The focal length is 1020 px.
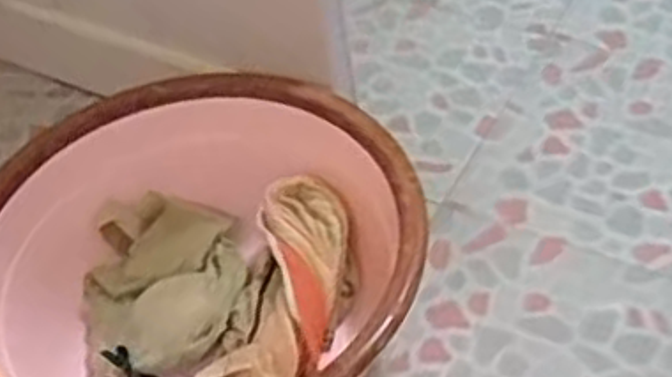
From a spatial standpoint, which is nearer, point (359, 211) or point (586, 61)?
point (359, 211)

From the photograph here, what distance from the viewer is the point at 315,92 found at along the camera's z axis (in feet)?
3.163

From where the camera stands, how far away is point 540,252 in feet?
3.287

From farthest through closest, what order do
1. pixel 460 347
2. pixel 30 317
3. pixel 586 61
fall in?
pixel 586 61 > pixel 30 317 > pixel 460 347

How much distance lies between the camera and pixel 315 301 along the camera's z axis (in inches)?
35.37

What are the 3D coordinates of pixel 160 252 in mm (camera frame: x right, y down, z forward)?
(-174, 63, 1009)

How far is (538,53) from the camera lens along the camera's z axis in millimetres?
1204

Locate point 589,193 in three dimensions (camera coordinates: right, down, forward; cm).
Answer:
(26.2, 0.6, 105.3)

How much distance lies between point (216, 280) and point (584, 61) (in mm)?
520

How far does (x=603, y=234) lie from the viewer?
3.316 feet

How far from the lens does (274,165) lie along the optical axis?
3.304 feet

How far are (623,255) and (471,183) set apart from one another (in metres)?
0.178

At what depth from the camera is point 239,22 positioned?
1.201 metres

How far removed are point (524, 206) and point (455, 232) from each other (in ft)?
0.248

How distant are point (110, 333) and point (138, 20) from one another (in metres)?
0.428

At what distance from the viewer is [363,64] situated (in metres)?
1.203

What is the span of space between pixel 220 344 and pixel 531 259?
0.315 meters

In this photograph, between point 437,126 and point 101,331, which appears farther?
point 437,126

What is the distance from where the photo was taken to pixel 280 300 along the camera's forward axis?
903 millimetres

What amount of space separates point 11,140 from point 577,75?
66.5cm

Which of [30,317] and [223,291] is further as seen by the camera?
[30,317]

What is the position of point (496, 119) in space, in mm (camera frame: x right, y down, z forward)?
(177, -76, 1134)

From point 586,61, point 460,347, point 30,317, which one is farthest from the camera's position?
point 586,61
